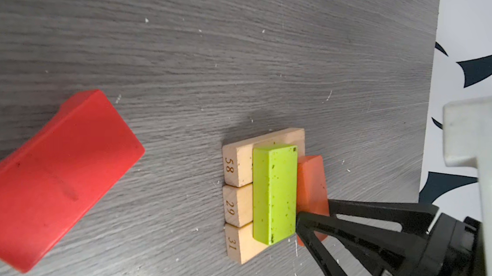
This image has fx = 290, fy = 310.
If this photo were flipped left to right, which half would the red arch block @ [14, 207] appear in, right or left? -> right
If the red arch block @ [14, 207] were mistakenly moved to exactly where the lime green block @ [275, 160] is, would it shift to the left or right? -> right
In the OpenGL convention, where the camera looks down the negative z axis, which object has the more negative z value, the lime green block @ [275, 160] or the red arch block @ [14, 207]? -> the lime green block
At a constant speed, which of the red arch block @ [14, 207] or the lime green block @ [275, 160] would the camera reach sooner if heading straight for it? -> the red arch block
